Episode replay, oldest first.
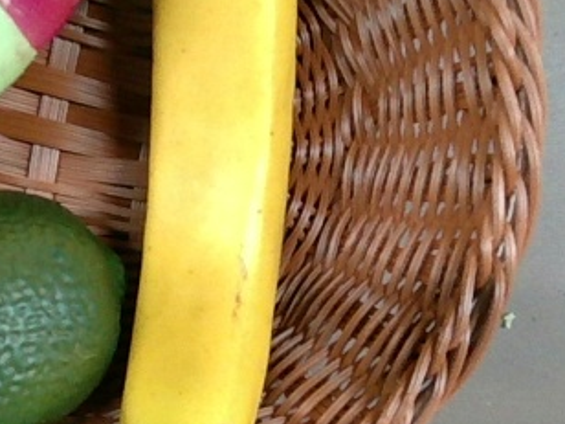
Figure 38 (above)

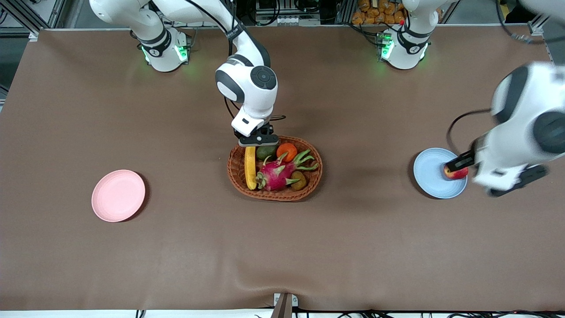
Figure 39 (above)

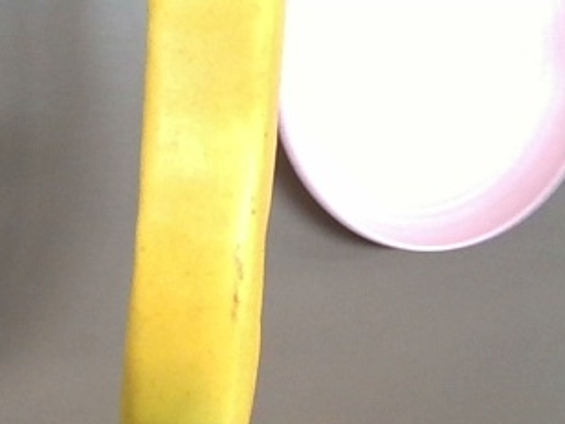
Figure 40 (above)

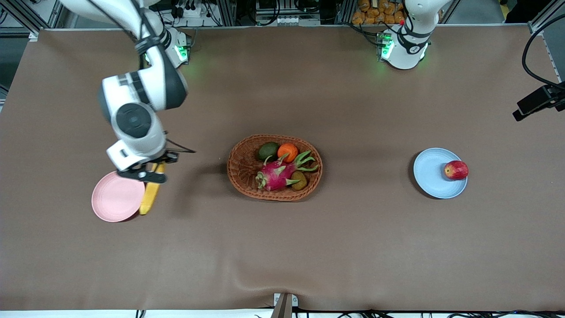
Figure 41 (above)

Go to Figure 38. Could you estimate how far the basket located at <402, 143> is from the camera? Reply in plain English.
Looking through the camera, the basket located at <402, 143> is about 213 mm away.
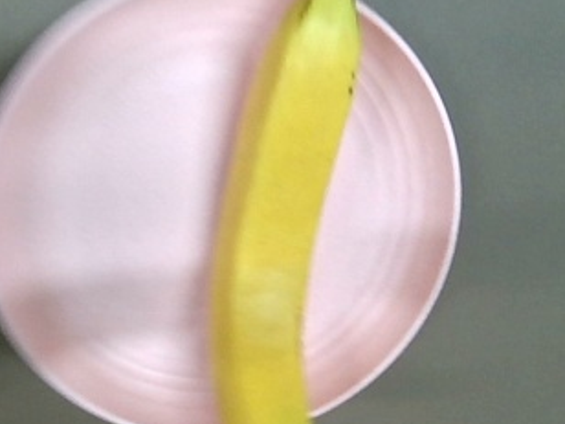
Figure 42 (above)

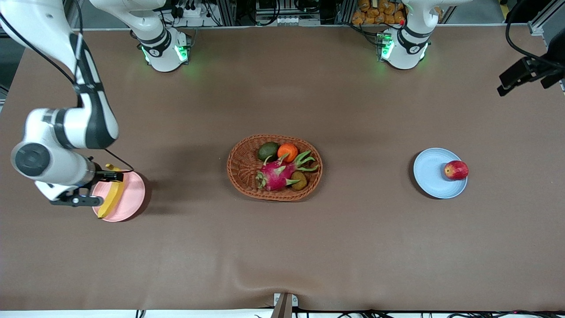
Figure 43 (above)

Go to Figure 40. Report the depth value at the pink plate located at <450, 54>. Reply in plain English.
The depth of the pink plate located at <450, 54> is 387 mm.
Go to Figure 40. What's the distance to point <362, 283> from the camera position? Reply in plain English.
Seen from the camera, point <362, 283> lies at a depth of 404 mm.
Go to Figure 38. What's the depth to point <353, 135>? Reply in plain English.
In camera coordinates, point <353, 135> has a depth of 228 mm.
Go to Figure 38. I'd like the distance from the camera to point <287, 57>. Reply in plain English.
Relative to the camera, point <287, 57> sits at a depth of 181 mm.
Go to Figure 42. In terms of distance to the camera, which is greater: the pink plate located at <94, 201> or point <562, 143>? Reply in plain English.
Seen from the camera, of the pink plate located at <94, 201> and point <562, 143> the further one is point <562, 143>.
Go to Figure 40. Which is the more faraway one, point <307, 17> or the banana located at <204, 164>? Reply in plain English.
Given point <307, 17> and the banana located at <204, 164>, the farther one from the lens is point <307, 17>.
